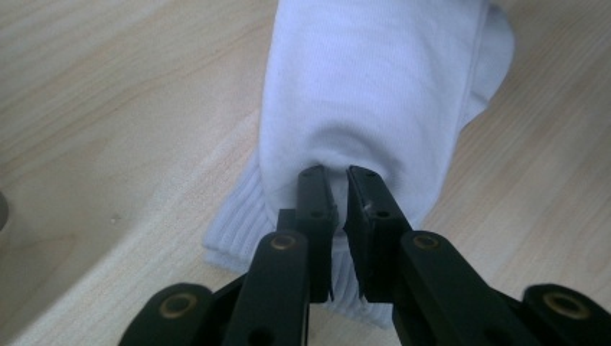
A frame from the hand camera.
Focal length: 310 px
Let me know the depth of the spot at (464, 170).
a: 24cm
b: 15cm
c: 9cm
b: 15cm

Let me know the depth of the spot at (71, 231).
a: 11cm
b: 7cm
a: 11cm

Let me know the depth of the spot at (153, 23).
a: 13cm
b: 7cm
a: 13cm

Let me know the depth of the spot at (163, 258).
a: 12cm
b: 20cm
a: 12cm

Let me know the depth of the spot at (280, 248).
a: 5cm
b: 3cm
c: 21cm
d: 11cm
a: 5cm

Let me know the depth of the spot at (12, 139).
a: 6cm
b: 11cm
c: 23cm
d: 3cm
b: 11cm

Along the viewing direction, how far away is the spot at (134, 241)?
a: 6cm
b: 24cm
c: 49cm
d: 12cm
d: 12cm

